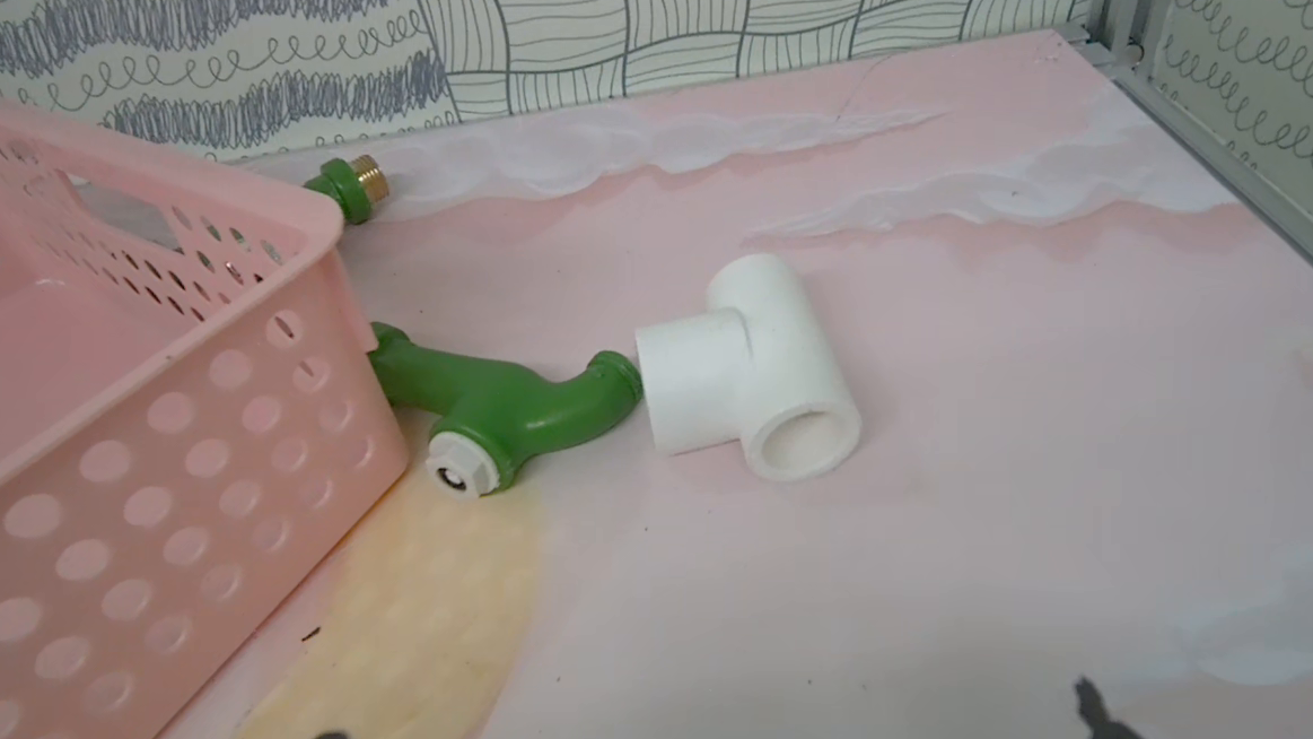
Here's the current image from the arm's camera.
Width across the white fitting seen at 741,374, please. Answer in centimeters. Just the number. 6
Can you tell how far the green tap seen at 515,417 is from the camera, in centimeters? Just the number. 23
How far is the white fitting seen at 741,374 located from the green tap seen at 515,417, in centimeters? Just the number. 7
Give me the depth of the white fitting seen at 741,374. Answer in centimeters. Just the number. 22
